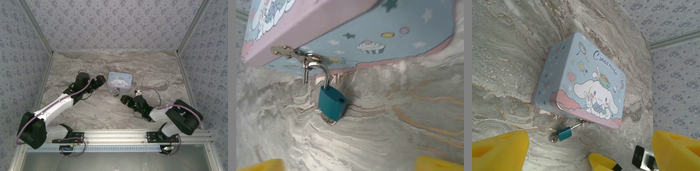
To get the tool pointing straight at the hasp at 292,52, which way do I go and by how much (cm)?
3.8cm to the left and 4.5cm up, then it's aligned.

From the fingertips, how would one move along the gripper's axes to arrive at the padlock at 332,102 (cm)?
You'd move 1.2cm to the left, 0.5cm up and 6.2cm forward.

how far do I still have to push forward to be even with the hasp at 292,52
[cm]
I'd say 5.6cm.

